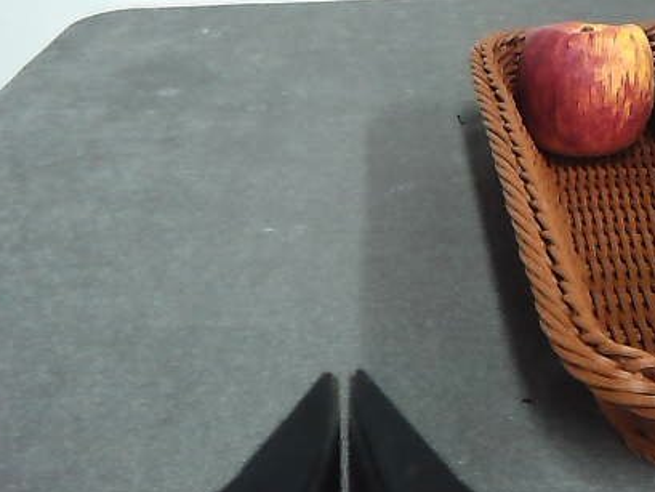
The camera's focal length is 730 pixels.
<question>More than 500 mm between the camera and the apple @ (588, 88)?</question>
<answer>no</answer>
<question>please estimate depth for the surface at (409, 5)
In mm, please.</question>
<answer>around 675 mm</answer>
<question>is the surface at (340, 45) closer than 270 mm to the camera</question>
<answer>no</answer>
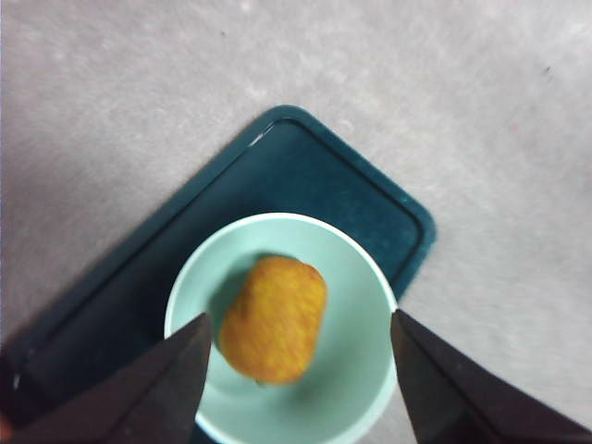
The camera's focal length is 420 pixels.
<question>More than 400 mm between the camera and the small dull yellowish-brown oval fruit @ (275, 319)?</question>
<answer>no</answer>
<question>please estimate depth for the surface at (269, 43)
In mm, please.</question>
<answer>around 360 mm</answer>
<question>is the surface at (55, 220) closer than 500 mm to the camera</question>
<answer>yes</answer>
